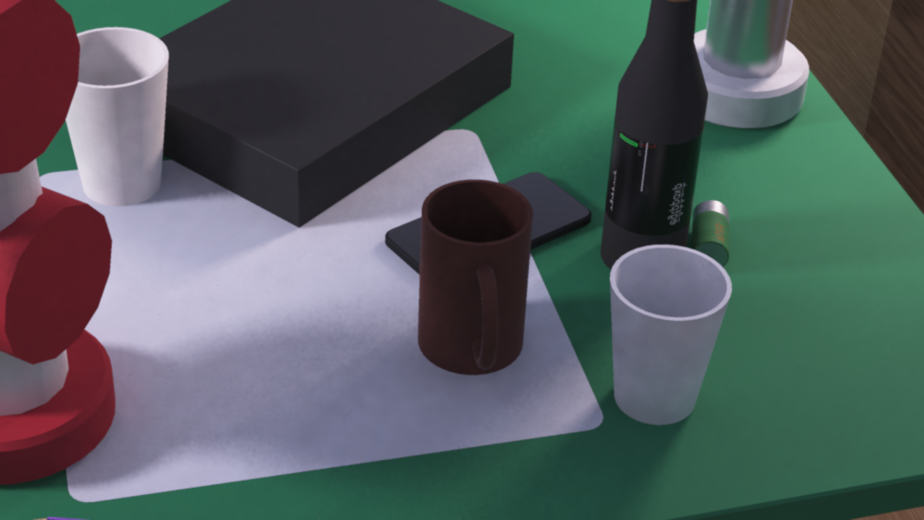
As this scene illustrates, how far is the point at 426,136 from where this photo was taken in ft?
4.55

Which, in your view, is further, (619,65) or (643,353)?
(619,65)

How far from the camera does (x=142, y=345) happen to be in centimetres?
119.2

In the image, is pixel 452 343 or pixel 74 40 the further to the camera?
pixel 452 343

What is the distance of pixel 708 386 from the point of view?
1182 mm

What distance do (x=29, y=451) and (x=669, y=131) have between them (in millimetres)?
454

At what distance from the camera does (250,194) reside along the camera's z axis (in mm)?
1317

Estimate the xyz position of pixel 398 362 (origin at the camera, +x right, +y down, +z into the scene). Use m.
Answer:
(-0.041, 0.067, 1.189)

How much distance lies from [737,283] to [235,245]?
0.35 meters

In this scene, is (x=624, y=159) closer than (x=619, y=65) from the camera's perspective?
Yes

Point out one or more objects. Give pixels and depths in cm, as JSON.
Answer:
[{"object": "cup", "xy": [660, 344], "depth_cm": 110.0}, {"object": "battery", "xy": [711, 230], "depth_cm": 127.3}]

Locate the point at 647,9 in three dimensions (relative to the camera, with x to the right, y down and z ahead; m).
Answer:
(0.160, -0.216, 1.566)

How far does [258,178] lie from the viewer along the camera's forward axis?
1.30 metres

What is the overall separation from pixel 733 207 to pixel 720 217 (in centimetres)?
5.6

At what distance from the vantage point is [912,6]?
232.0 centimetres

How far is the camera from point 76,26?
150.8 centimetres

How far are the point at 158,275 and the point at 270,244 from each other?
0.08 metres

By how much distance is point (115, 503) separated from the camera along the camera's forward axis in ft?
3.54
